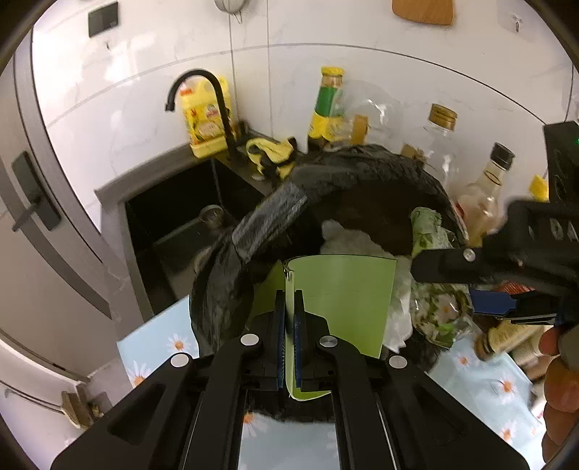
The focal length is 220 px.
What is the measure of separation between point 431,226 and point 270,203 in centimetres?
10.4

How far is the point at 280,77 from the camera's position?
1.393 ft

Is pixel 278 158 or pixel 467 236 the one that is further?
pixel 278 158

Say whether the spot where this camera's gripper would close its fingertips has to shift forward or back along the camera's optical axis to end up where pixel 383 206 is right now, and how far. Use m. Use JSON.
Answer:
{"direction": "forward", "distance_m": 0.072}

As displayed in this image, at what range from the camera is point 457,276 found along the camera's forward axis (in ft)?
0.28

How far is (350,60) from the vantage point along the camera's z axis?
27.7 cm

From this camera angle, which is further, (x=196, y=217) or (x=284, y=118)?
(x=196, y=217)

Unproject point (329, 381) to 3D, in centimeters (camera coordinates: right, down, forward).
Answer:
(1.3, 4.7, 6.4)

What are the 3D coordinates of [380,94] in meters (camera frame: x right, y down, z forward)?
(0.128, -0.211, 0.250)

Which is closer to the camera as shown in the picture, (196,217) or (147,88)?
(147,88)

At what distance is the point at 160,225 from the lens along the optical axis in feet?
2.00

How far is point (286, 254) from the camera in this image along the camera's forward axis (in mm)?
235

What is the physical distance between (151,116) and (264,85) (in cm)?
33.3

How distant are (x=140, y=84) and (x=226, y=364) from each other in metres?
0.69

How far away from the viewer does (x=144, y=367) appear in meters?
0.23

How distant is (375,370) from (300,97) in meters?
0.51

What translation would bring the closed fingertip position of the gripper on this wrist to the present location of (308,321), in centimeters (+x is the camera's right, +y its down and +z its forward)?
(0.8, 0.0, -3.7)

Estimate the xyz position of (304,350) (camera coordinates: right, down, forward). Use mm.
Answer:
(5, 39, 75)

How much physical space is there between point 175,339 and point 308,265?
250 millimetres

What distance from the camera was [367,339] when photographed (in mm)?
134

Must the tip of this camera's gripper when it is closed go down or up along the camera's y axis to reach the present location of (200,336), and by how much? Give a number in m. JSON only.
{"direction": "down", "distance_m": 0.023}

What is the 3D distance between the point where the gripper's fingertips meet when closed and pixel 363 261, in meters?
0.05

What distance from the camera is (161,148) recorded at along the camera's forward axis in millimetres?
555

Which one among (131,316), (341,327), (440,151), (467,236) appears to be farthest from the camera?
(131,316)

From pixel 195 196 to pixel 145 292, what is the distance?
15.81 inches

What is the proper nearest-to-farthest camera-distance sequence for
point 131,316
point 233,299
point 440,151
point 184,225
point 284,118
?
point 233,299, point 440,151, point 131,316, point 284,118, point 184,225

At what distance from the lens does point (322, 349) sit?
0.236 ft
